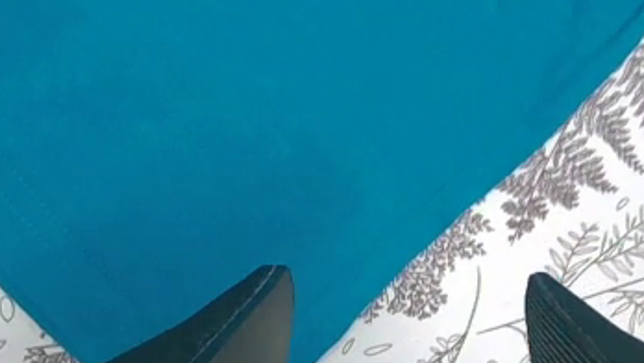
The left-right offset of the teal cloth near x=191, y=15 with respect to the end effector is 6.0 centimeters to the left.
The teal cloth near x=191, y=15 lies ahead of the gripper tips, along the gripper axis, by 8.7 centimeters.
